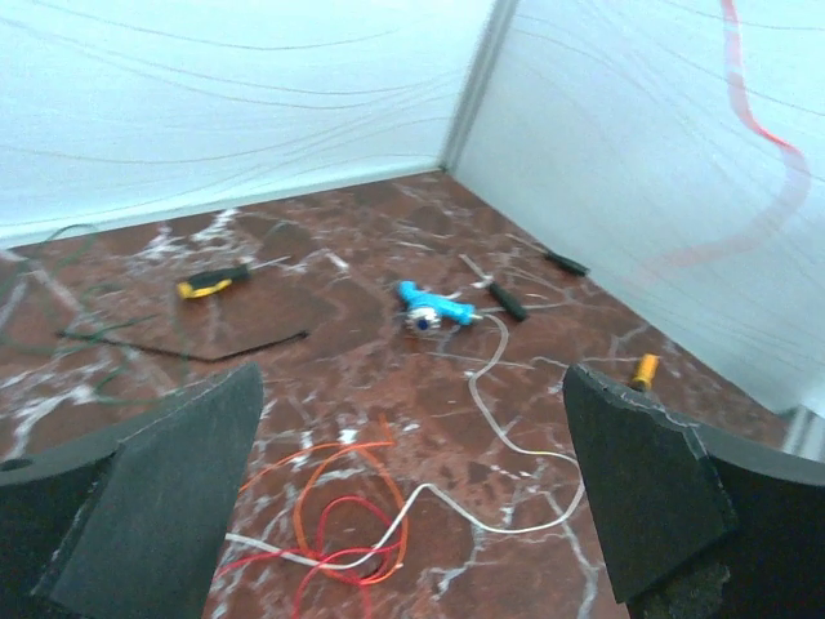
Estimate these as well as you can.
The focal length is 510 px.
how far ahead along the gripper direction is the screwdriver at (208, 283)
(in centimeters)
28.3

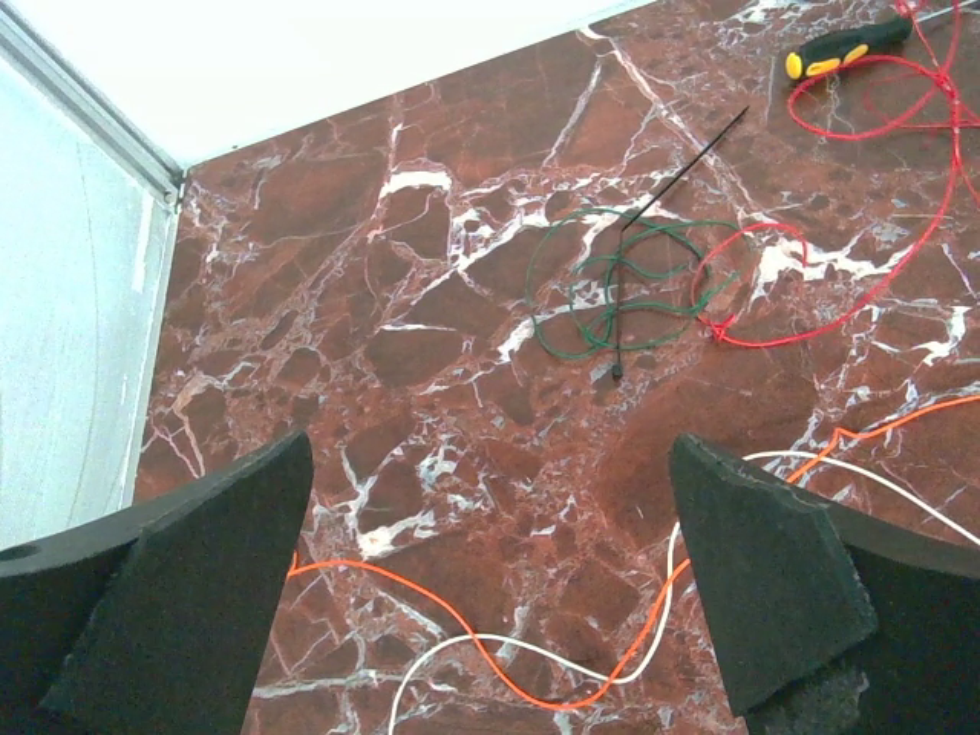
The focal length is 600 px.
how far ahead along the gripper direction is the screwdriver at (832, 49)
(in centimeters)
34.2

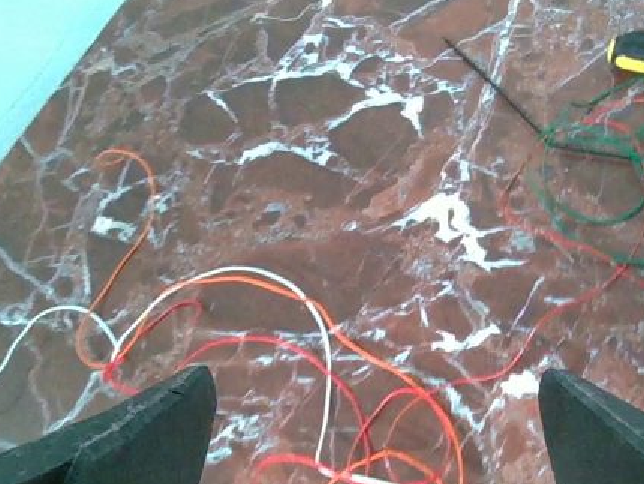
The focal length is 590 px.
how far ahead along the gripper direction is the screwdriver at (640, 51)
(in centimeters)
28.2

